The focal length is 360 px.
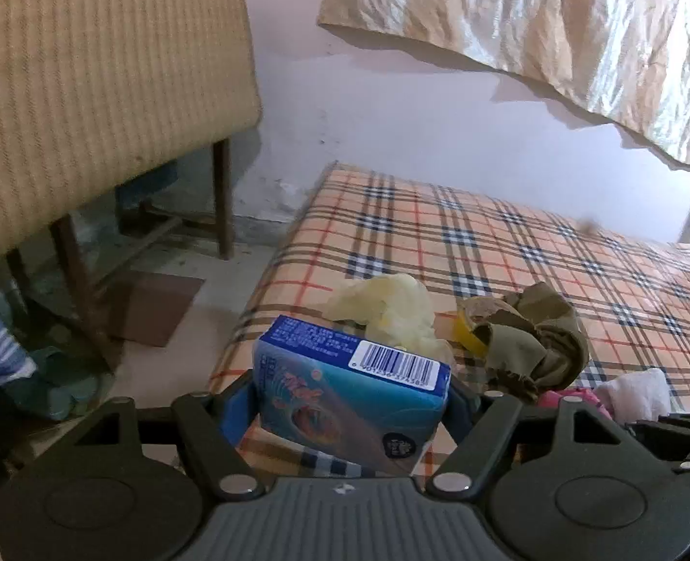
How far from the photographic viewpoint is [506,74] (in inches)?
30.47

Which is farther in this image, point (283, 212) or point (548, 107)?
point (283, 212)

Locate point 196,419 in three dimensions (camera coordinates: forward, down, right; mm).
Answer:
(82, 35, -38)

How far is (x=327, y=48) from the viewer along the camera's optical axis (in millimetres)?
819

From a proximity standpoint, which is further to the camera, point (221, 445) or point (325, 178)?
point (325, 178)

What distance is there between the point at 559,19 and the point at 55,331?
1.528 metres

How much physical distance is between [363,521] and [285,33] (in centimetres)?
105.0

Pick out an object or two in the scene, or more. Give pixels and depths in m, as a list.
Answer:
- woven-backed chair (81,83): 0.353 m
- plaid bed (518,243): 0.414 m
- blue tissue pack (350,389): 0.117 m
- crumpled cloth (544,340): 0.215 m

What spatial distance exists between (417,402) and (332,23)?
950 millimetres

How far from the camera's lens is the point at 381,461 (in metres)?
0.122

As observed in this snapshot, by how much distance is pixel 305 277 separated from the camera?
0.297 meters

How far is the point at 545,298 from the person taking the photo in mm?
283

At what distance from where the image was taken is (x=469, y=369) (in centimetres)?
23.9

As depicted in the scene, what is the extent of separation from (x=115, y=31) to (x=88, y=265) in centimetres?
84.1

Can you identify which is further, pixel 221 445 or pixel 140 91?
pixel 140 91

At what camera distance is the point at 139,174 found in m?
0.526

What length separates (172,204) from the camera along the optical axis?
110.2 cm

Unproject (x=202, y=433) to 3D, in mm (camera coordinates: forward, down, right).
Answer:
(76, 36, -34)
